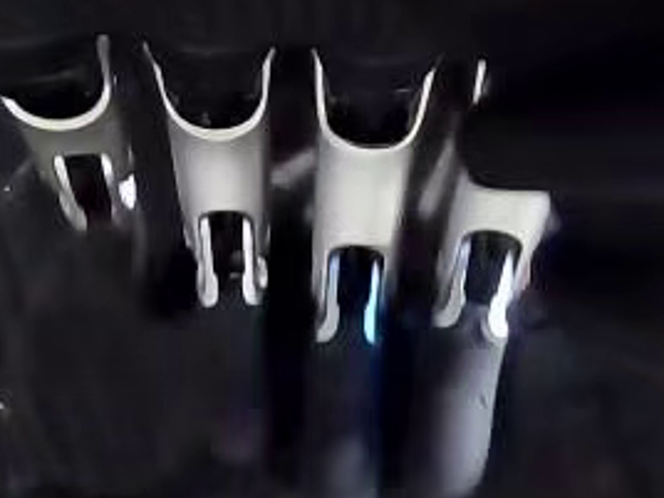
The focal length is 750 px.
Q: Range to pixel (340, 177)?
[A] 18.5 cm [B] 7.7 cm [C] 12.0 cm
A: [C] 12.0 cm
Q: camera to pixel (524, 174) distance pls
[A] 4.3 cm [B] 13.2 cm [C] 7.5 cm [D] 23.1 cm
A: [C] 7.5 cm
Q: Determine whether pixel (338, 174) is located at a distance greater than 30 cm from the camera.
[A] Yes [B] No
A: [B] No
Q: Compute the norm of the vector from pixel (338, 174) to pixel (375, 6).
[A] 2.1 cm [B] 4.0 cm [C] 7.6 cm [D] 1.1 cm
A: [B] 4.0 cm
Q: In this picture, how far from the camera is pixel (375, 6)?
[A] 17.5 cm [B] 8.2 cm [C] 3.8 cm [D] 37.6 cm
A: [B] 8.2 cm
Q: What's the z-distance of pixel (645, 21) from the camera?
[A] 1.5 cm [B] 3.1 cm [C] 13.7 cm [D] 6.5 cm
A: [D] 6.5 cm
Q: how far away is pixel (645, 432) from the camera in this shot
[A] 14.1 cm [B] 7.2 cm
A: [B] 7.2 cm
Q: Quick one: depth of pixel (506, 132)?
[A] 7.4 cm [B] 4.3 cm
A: [A] 7.4 cm
